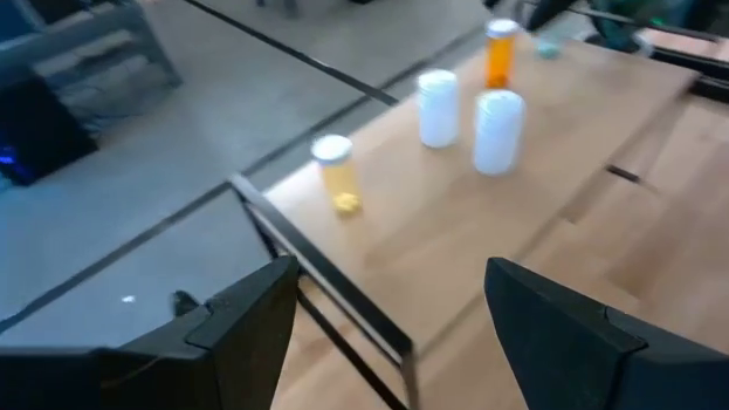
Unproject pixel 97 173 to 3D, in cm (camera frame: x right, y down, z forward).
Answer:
(-156.1, -18.1, 220.0)

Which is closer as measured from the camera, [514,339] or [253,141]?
[514,339]

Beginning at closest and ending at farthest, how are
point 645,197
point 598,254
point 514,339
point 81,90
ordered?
1. point 514,339
2. point 598,254
3. point 645,197
4. point 81,90

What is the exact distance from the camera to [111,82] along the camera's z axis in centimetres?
287.4

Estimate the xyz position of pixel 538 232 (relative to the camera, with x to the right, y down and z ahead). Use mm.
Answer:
(125, 20, 270)

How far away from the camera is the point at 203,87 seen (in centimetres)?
268.7

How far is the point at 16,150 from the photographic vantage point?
83.07 inches

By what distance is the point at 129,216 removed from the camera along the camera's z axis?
1914mm

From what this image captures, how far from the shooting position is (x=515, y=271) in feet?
0.30

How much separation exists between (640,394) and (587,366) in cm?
1.1

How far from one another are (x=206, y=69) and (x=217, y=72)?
0.12 metres

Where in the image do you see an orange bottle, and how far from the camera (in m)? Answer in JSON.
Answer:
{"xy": [501, 54], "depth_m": 0.373}

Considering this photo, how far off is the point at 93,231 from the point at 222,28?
223.0cm

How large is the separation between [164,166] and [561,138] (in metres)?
2.23

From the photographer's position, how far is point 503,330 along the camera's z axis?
3.73 inches

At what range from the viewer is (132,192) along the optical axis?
2033 mm

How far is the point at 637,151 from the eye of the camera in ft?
1.65
